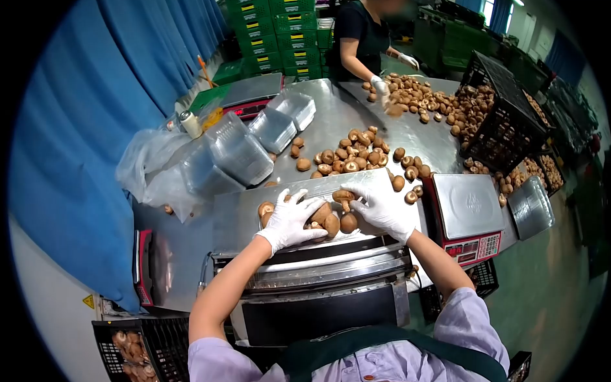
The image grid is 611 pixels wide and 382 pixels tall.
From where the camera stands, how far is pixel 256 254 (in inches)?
13.88

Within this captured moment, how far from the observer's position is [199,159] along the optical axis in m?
0.574

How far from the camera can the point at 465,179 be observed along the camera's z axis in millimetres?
519

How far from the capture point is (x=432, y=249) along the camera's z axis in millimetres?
329

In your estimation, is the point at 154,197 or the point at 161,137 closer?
the point at 154,197

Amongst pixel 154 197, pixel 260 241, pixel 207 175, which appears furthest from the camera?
pixel 154 197

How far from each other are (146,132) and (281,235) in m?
1.007

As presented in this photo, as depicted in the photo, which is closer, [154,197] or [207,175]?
[207,175]

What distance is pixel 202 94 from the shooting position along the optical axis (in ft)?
4.717

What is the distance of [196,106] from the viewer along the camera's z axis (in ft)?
4.560

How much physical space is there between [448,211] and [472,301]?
0.340 metres

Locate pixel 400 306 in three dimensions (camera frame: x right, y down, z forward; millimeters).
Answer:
(241, 296, 409)

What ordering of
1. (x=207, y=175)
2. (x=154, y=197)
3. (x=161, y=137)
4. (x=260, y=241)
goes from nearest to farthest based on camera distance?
(x=260, y=241)
(x=207, y=175)
(x=154, y=197)
(x=161, y=137)

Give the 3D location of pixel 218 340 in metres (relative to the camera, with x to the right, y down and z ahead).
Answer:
(-0.140, 0.233, 0.225)

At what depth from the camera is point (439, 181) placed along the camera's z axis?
0.530 meters

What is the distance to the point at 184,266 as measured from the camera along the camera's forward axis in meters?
0.606

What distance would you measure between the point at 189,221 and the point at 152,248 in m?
0.239

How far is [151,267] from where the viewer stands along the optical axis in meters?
0.606

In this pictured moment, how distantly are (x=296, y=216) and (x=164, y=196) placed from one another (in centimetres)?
62.5

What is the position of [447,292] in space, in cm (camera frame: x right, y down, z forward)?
(29.8, 21.4, 30.1)

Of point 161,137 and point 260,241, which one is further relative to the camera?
point 161,137

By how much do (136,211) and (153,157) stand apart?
0.299 metres

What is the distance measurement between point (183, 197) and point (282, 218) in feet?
1.570
